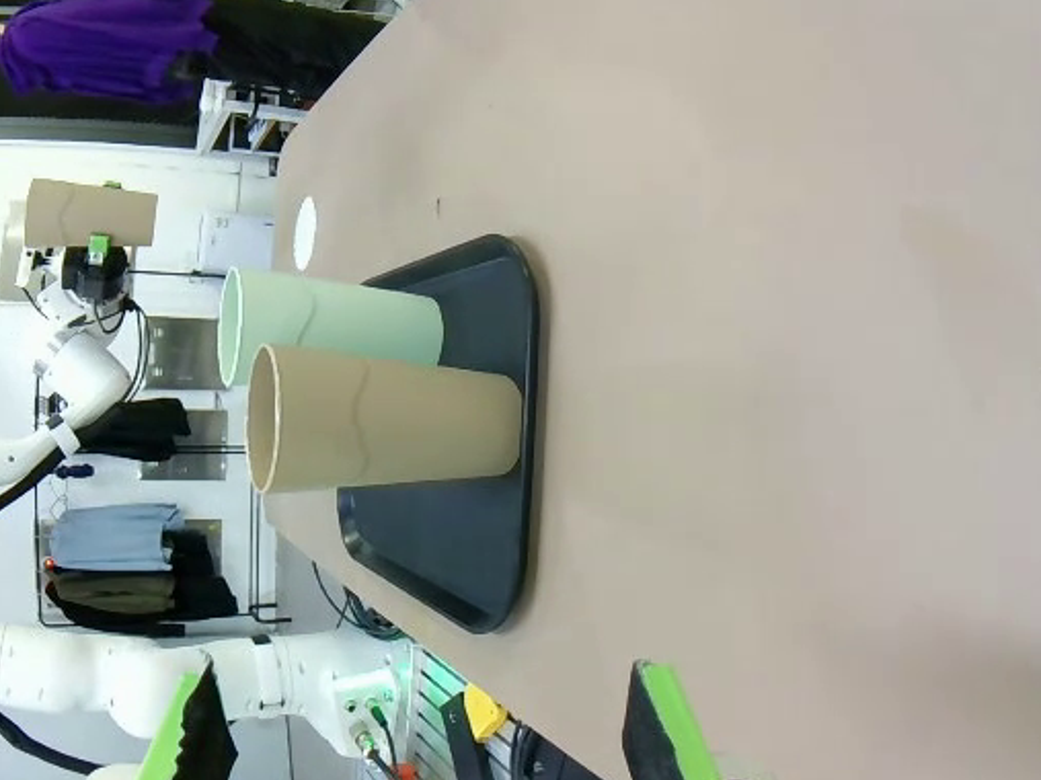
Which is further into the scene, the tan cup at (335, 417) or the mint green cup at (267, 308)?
The mint green cup.
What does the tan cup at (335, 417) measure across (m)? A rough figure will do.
About 0.07 metres.
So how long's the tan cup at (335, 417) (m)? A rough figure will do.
Estimated 0.17 metres.
